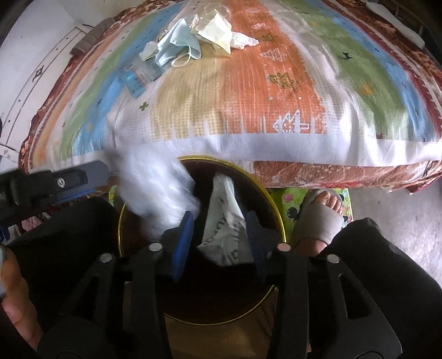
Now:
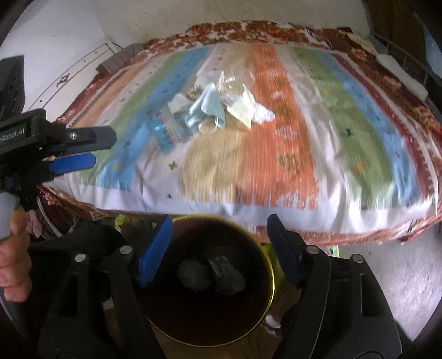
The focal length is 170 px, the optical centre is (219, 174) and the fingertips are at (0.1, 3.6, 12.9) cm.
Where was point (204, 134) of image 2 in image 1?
[178, 67]
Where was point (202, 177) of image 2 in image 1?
[177, 109]
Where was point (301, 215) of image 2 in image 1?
[308, 142]
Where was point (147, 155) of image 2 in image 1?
[118, 106]
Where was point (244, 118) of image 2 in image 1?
[220, 42]
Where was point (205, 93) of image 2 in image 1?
[175, 28]
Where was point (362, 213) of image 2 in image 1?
[379, 142]
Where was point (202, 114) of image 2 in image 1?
[174, 49]
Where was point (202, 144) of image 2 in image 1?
[175, 76]
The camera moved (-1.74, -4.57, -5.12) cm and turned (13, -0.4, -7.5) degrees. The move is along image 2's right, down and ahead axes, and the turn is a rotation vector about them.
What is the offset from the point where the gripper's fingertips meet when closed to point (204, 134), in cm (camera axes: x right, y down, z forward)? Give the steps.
Match in image 1: (178, 67)
Lens distortion: too large to triangulate
Depth by eye: about 31.4 cm
Right of the camera: about -2.7 cm
Down from the camera: about -7.7 cm
From the fingertips = (right, down, depth) - fingertips = (-2.7, -7.7, 31.4) - (0.1, 3.6, 12.9) = (-2.8, -11.3, 18.5) cm
Between the fingers? no
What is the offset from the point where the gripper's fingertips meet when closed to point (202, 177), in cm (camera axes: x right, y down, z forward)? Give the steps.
Match in image 1: (177, 109)
Lens distortion: too large to triangulate
Depth by eye: about 26.7 cm
Right of the camera = (x - centre x) * depth / focal length = (202 - 219) * 26.7 / 170 = -2.7 cm
Down from the camera = (y - centre y) * depth / focal length = (177 - 174) * 26.7 / 170 = 0.5 cm
From the fingertips = (right, down, depth) - fingertips = (-2.7, 0.5, 26.7) - (0.1, 3.6, 12.9) = (-2.8, -3.1, 13.8) cm
Between the fingers? no
